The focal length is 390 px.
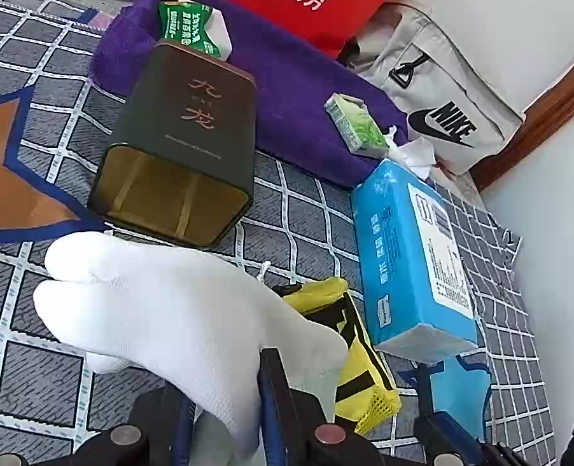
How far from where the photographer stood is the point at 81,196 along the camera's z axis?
201 mm

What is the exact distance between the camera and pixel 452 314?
10.62 inches

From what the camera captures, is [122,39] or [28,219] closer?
[28,219]

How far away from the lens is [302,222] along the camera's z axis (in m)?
0.311

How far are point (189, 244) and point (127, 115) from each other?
0.086 m

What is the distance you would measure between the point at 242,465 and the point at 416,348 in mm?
212

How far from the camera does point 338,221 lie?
13.36 inches

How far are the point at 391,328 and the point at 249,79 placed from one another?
0.661 feet

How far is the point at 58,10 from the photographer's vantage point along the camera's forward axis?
0.901ft

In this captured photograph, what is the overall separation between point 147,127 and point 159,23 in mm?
193

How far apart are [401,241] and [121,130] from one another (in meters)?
0.210

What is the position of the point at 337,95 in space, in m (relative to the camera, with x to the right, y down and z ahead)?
(0.061, -0.156, 0.425)

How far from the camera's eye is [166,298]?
104 mm

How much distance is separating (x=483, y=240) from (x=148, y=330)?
58.9 cm

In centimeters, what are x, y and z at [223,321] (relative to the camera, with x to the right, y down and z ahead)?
(-1.7, 2.4, 10.5)

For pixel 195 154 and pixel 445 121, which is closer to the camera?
pixel 195 154

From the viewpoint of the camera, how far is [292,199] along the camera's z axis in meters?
0.315

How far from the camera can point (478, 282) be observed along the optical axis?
0.461 meters

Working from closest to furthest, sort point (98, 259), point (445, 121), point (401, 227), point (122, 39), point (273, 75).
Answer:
point (98, 259) → point (122, 39) → point (401, 227) → point (273, 75) → point (445, 121)

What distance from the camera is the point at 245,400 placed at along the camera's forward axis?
0.095 meters

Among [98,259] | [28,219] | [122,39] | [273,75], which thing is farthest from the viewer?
[273,75]

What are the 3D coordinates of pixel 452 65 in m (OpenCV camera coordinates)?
(0.247, -0.242, 0.495)
